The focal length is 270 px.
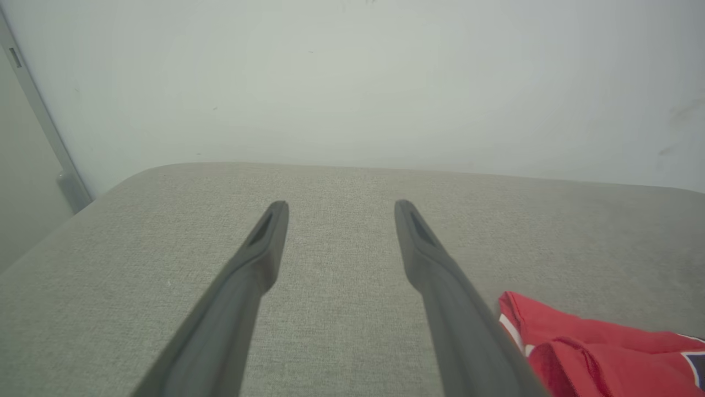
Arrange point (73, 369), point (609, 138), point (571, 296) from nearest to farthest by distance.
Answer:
1. point (73, 369)
2. point (571, 296)
3. point (609, 138)

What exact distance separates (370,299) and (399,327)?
3.2 centimetres

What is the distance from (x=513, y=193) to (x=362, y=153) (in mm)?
327

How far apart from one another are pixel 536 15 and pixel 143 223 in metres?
0.71

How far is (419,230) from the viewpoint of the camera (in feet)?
0.29

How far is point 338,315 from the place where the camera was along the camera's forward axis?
219 millimetres

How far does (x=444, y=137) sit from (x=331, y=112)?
10.08 inches

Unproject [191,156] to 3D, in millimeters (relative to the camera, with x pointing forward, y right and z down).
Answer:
(647, -382, -73)

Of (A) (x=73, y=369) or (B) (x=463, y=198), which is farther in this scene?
(B) (x=463, y=198)

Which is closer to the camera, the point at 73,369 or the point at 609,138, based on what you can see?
the point at 73,369

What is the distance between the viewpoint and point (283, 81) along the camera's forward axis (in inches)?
21.72

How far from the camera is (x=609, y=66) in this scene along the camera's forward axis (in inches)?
20.57

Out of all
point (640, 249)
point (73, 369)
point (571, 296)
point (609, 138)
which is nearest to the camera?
point (73, 369)

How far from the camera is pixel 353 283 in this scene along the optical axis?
24.6 cm

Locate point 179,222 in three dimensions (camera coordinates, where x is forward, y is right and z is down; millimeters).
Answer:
(313, -199, 41)

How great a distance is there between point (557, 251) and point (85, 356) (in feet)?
1.45

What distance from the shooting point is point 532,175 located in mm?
653

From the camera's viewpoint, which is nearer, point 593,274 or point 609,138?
point 593,274

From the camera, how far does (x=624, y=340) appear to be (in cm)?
19.5

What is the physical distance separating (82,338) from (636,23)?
0.92 m

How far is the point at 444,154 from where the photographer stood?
62.7 cm

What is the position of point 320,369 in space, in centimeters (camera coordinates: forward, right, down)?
(18.5, -2.1, 12.8)

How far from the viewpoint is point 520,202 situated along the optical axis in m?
0.38
